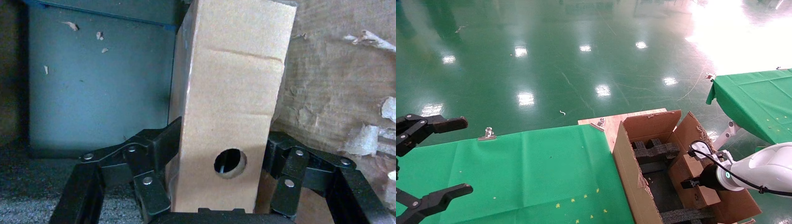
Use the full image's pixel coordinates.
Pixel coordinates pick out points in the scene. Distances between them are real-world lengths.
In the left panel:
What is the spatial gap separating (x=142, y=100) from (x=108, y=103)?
1.71 inches

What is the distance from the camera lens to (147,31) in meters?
0.268

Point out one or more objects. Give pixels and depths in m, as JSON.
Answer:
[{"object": "cardboard box", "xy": [233, 83], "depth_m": 0.113}]

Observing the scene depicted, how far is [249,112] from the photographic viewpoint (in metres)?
0.117

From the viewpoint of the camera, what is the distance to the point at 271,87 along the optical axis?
116 mm

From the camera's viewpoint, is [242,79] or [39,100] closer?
[242,79]

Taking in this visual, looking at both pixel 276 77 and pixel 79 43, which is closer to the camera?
pixel 276 77

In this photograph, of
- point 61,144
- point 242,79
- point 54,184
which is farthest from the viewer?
point 61,144

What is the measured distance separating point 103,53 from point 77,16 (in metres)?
0.049

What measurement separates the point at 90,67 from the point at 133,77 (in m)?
0.053

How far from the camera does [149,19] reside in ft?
0.854

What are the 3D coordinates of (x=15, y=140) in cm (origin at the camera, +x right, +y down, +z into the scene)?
(-22.5, 3.4, 25.5)

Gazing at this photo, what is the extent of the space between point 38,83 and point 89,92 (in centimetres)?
5.8

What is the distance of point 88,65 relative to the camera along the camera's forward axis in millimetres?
260

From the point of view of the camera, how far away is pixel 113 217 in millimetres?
179

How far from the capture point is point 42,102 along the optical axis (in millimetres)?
255

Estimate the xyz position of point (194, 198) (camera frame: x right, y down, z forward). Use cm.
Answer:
(-0.2, 5.1, 12.2)

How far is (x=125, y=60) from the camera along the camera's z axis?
0.269 m
